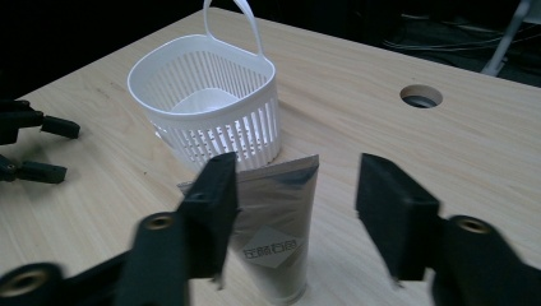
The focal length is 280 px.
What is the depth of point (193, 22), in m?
0.620
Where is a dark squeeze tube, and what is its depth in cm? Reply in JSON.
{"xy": [277, 186], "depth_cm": 11.1}
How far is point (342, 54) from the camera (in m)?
0.446
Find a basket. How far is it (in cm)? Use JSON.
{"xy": [202, 83], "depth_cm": 36.5}
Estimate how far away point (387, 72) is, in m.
0.396
